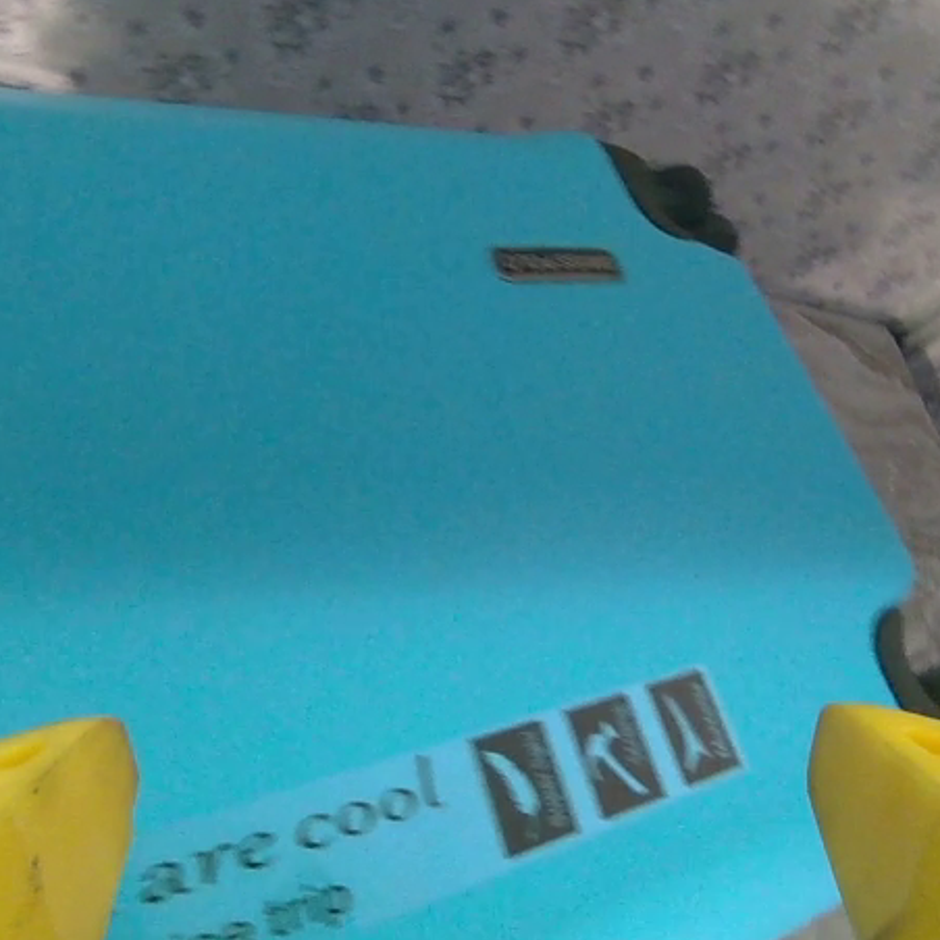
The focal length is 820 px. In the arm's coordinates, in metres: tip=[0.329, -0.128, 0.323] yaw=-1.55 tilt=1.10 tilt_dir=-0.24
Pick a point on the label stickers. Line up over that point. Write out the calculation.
Label stickers: at (602, 760)
Going straight down, the gripper lands at: (255, 853)
Error right in the image ~ 0.084 m
Error up in the image ~ 0.026 m
Image right, in the arm's axes = (cos(yaw), sin(yaw)) = (cos(-1.55), sin(-1.55)) = (0.021, -1.000)
Image up, in the arm's axes = (-sin(yaw), cos(yaw)) = (1.000, 0.021)
Move = error right * image right + error up * image up = 0.084 * (0.021, -1.000) + 0.026 * (1.000, 0.021) = (0.028, -0.083) m
Goal = tip + move = (0.329, -0.128) + (0.028, -0.083) = (0.357, -0.211) m
Distance to move = sqrt(0.028**2 + (-0.083)**2) = 0.088 m
Lined up already (within 0.02 m)? 0.088 >= 0.02, so no
